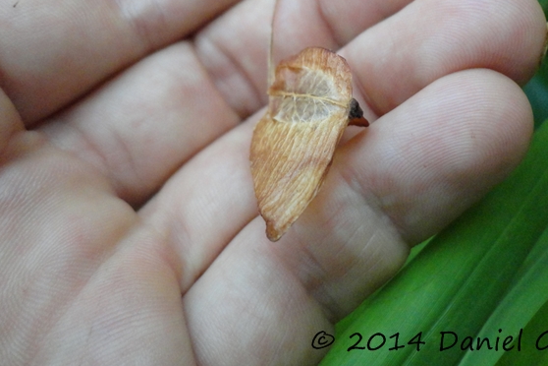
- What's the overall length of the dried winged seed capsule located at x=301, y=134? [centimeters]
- 3.7 centimeters
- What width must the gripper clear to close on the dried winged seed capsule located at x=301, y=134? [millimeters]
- 15 millimeters
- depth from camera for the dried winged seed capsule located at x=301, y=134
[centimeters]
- 12.6 centimeters
